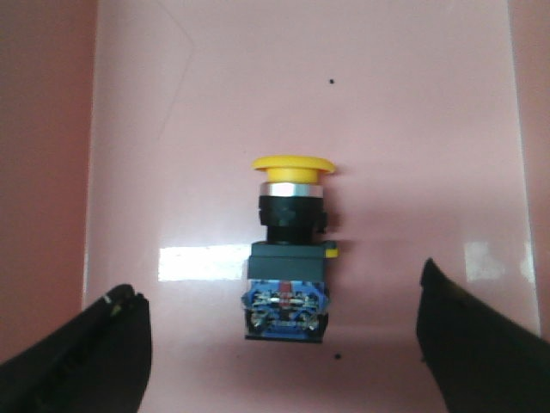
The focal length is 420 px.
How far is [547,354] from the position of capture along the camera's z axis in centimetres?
7.6

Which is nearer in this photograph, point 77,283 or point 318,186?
point 318,186

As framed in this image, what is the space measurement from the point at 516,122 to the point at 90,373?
0.21 m

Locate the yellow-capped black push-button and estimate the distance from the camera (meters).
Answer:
(288,249), 0.180 meters

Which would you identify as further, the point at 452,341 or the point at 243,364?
the point at 243,364

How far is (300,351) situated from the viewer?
0.664 ft

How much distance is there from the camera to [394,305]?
0.20m

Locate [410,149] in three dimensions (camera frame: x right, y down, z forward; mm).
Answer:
(68, -23, 210)

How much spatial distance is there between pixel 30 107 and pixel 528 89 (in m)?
0.22

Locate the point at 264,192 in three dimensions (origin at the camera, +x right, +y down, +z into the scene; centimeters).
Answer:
(-0.4, -0.2, 18.6)

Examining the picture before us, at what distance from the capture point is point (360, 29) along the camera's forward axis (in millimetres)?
221

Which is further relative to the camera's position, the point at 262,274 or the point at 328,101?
the point at 328,101

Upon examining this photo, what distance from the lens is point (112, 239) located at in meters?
0.22

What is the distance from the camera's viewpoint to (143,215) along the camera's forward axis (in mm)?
220

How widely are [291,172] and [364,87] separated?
6.8 centimetres

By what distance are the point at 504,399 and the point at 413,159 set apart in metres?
0.14

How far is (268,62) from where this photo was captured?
0.734ft

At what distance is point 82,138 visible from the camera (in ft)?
0.73
